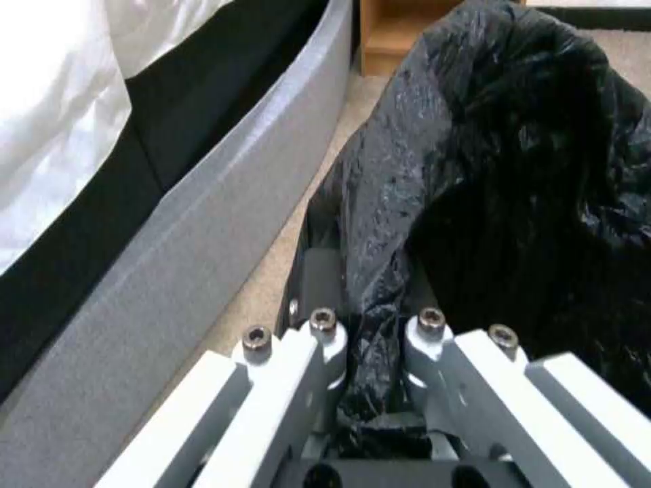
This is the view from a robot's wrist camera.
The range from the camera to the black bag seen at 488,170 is 14.7 cm.
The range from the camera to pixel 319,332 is 9.1 cm.
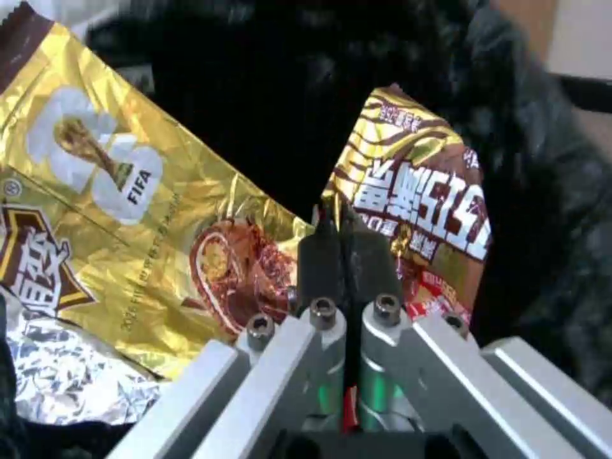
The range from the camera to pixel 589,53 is 61.3 cm.
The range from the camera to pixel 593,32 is 59.6 cm.
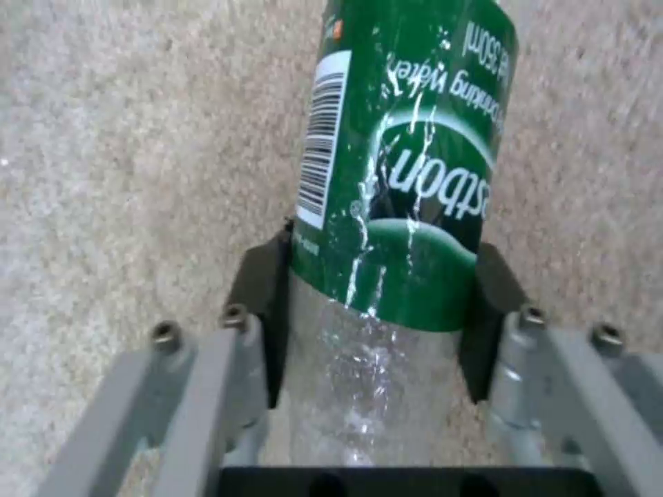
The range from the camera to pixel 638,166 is 13.2 cm.
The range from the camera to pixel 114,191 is 14.2 cm.
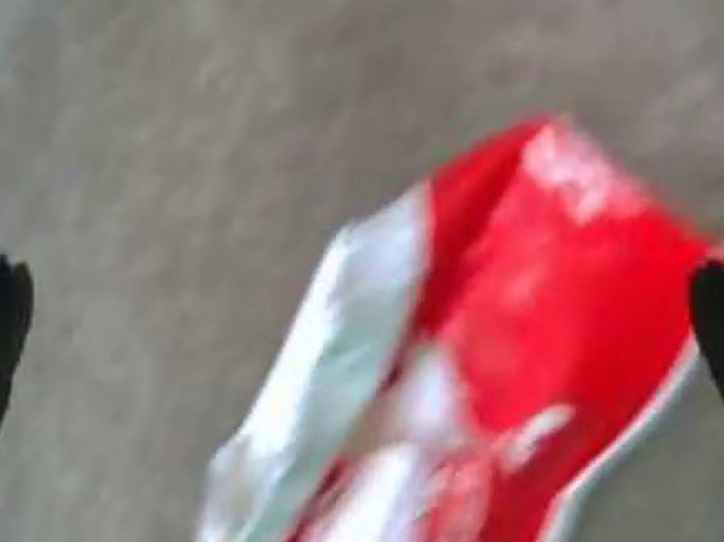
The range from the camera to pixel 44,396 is 27.2 cm.
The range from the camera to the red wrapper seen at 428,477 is 19.7 cm.
